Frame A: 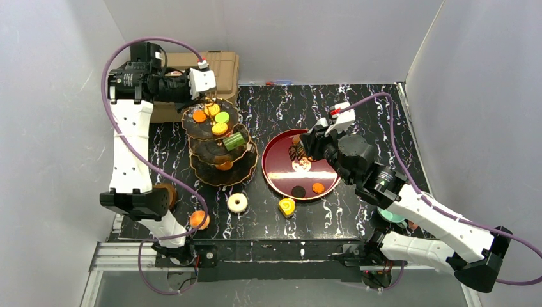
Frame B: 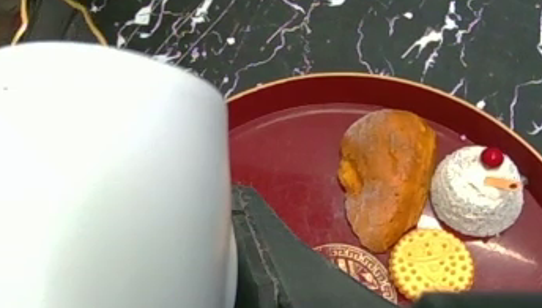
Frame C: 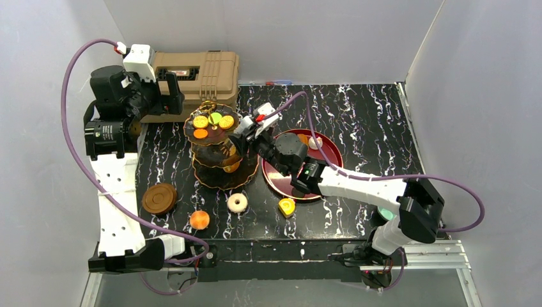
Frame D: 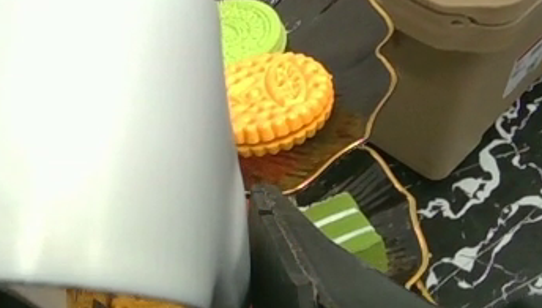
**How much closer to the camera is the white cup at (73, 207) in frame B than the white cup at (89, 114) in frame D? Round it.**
2 centimeters.

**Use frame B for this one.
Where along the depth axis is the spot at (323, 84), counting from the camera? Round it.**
49 centimeters.

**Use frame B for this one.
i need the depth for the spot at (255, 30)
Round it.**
54 centimeters.

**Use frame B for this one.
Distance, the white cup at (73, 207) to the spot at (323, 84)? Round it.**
42 centimeters.

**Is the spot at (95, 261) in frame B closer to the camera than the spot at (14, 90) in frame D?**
Yes.

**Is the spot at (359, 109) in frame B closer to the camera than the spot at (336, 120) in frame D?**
No.

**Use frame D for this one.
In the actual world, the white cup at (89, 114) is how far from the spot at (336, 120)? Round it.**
13 centimeters.

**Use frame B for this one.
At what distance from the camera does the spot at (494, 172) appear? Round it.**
43 centimeters.

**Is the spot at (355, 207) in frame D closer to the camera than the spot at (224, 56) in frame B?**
Yes.

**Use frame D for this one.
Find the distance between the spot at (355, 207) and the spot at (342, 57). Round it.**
11 centimeters.

